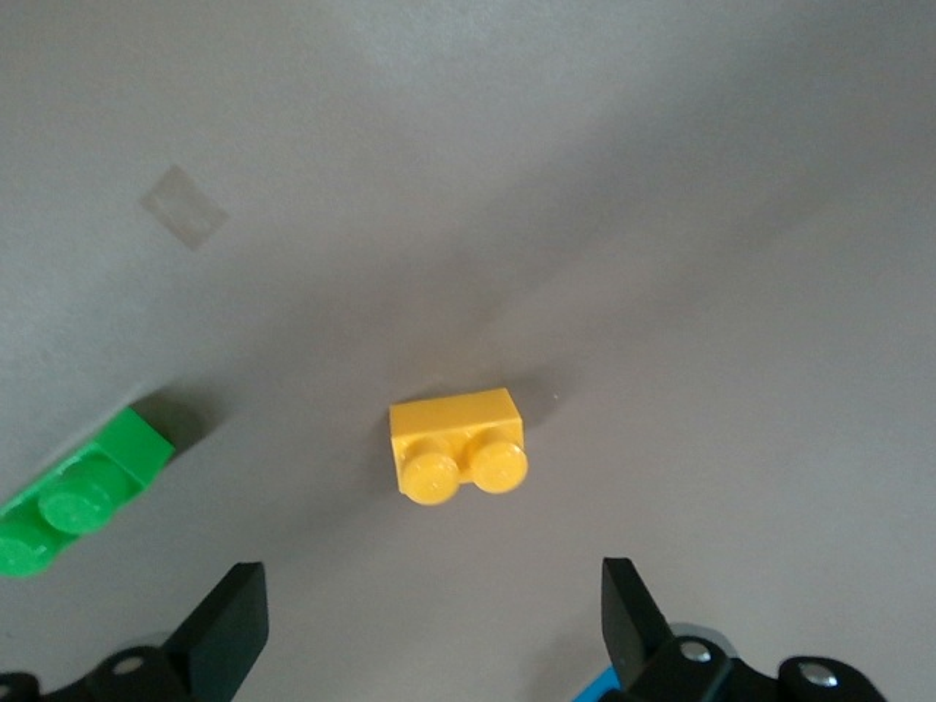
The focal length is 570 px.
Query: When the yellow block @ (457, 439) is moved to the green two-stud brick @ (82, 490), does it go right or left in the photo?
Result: left
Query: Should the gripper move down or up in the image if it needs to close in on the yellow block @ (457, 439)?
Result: up
